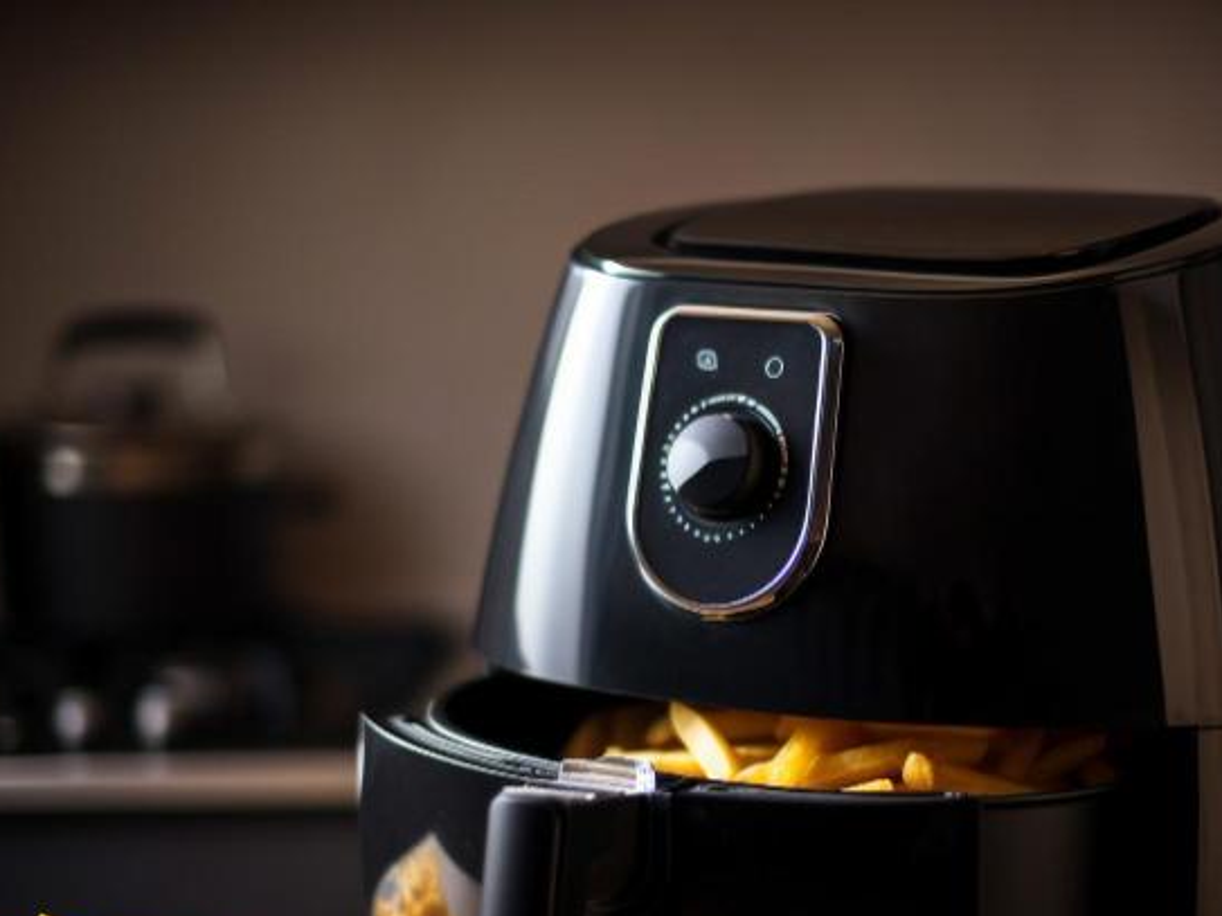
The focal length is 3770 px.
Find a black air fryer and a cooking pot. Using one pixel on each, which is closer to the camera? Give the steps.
Black air fryer: pixel (894, 588), depth ≈ 118.3 cm
Cooking pot: pixel (131, 489), depth ≈ 238.5 cm
Depths: 118.3 < 238.5
Answer: black air fryer
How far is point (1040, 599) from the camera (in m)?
1.179
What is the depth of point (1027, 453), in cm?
118.2
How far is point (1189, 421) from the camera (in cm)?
119.4
